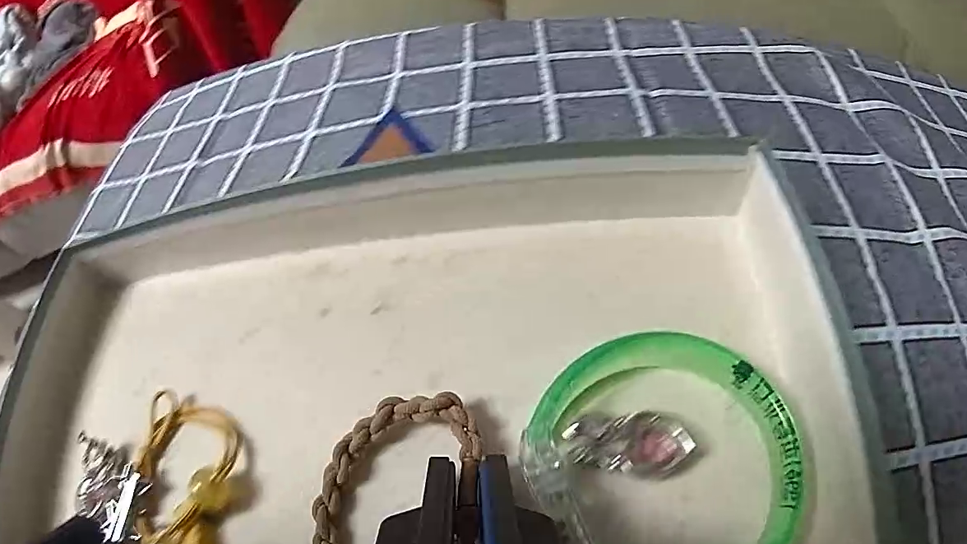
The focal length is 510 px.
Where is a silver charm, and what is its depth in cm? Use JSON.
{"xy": [641, 444], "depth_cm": 12.4}
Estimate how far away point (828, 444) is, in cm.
10.3
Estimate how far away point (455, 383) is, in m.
0.147
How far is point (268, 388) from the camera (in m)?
0.159
